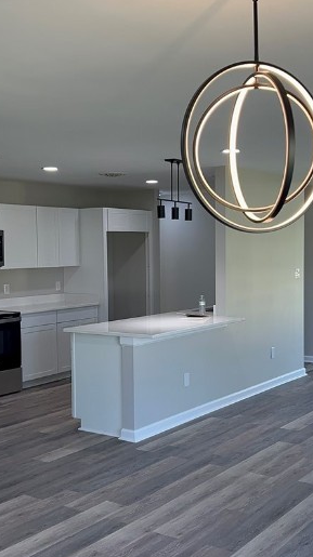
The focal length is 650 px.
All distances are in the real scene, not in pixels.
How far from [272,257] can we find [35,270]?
2.94m

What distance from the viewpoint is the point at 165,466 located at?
4623 millimetres

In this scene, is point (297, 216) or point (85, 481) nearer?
point (297, 216)

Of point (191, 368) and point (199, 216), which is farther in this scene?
point (199, 216)

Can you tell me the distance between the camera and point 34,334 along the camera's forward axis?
728cm

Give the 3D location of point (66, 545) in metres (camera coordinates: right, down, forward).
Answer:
(-0.48, 1.42, 3.45)

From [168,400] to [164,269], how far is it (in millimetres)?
5051

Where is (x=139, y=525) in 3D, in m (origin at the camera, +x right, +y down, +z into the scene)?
(-0.10, 1.39, 3.68)

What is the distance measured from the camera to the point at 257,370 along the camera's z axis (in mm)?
6958

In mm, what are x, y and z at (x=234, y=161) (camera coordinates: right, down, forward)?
(230, -345, 1916)

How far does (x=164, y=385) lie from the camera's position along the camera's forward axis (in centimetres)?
555

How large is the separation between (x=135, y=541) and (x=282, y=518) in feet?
2.89

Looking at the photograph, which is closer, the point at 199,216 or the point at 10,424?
the point at 10,424

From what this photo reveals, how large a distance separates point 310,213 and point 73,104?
5624 millimetres

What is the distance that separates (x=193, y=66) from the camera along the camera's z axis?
2.87 metres

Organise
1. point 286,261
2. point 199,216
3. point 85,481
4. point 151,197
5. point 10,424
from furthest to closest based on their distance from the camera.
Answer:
point 199,216, point 151,197, point 286,261, point 10,424, point 85,481

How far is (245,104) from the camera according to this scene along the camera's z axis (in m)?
3.48

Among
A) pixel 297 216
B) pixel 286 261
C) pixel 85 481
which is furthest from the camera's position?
pixel 286 261

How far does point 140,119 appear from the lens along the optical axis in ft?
13.0

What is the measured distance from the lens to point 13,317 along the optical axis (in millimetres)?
6911

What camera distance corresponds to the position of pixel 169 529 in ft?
11.9

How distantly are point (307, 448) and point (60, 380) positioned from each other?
3453mm

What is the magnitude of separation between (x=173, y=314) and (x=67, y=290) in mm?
2247
